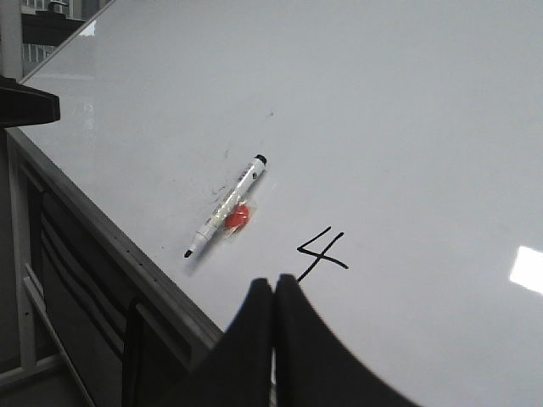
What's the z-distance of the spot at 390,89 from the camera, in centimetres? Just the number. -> 44.1
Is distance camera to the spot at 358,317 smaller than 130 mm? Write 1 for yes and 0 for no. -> 0
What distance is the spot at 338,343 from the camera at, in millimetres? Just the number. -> 78
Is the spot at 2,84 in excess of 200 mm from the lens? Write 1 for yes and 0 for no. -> 1
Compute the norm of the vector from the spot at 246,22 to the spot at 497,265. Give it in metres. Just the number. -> 0.504
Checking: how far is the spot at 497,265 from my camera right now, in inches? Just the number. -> 12.1
